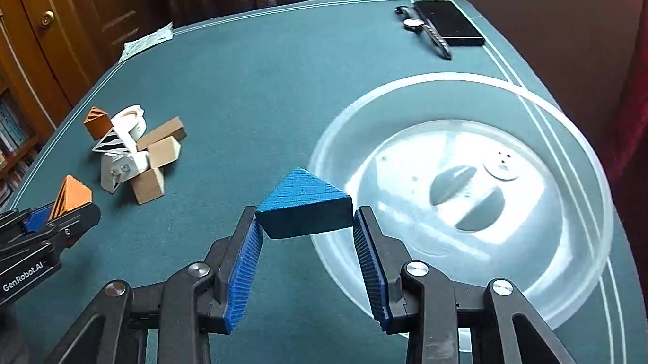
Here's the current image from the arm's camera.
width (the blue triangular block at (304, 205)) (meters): 0.037
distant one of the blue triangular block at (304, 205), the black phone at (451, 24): black phone
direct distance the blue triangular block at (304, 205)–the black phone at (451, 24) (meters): 0.386
